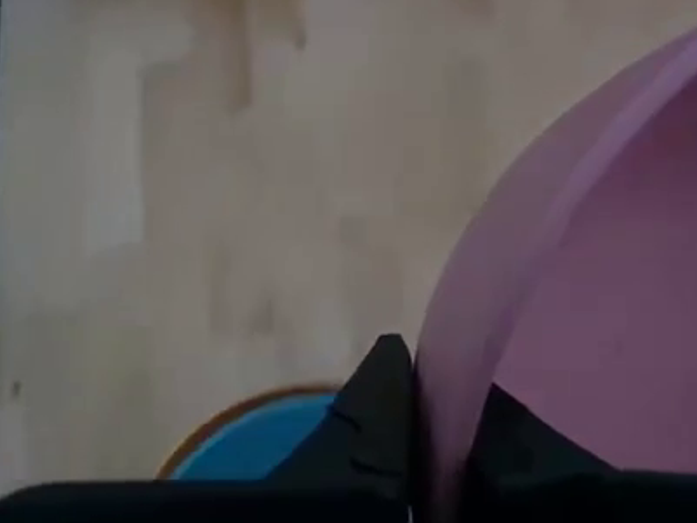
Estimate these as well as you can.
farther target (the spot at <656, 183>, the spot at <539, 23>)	spot at <539, 23>
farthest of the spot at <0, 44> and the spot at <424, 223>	spot at <0, 44>
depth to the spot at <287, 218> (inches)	14.3
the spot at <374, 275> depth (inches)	13.5
